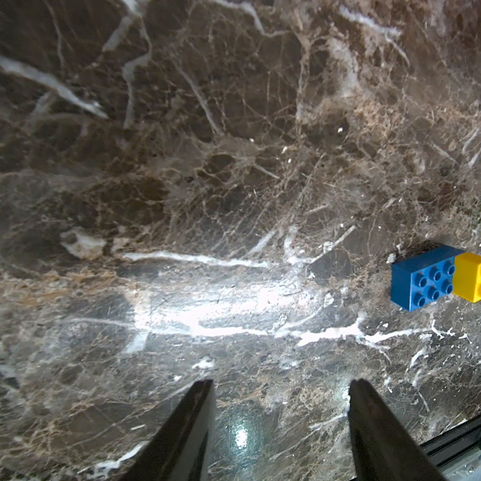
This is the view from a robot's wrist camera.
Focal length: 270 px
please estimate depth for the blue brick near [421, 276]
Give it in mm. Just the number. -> 203
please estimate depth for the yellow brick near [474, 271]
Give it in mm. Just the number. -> 206
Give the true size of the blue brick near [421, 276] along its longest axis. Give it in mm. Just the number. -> 55
